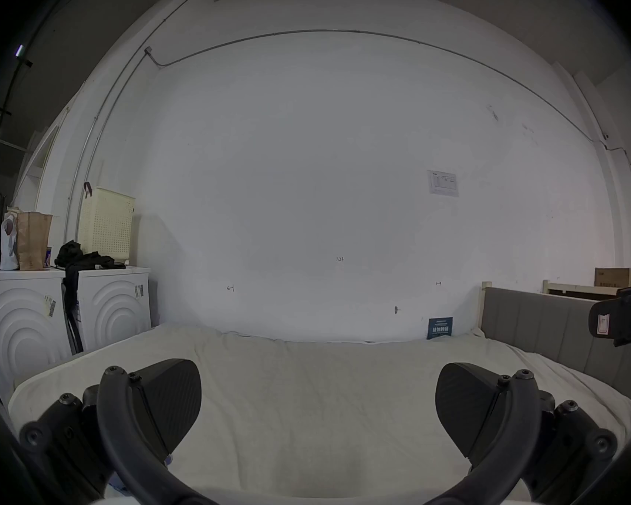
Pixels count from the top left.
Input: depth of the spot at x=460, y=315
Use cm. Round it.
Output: 109
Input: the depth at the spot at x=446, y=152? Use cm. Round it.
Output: 116
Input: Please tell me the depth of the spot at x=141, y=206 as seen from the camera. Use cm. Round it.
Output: 129
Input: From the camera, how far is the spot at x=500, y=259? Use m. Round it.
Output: 1.09
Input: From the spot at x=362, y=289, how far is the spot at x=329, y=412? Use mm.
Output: 744
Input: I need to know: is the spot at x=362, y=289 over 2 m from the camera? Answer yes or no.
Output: no
